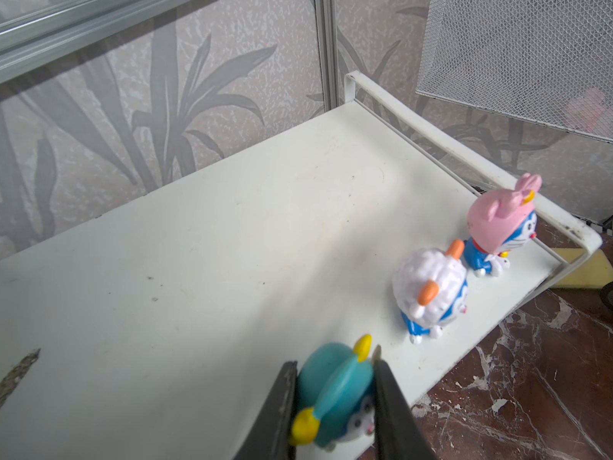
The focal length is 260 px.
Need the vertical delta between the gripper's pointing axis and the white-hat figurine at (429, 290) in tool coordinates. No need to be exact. Up: 28 millimetres.
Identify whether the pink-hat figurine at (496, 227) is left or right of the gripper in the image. Right.
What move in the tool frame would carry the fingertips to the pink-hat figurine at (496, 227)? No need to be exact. You'd move 71 millimetres right, 37 millimetres up and 39 millimetres forward.
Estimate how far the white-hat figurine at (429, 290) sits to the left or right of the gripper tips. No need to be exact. Right: 33 millimetres.
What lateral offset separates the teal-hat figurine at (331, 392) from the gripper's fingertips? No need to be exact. Left: 1 millimetre.
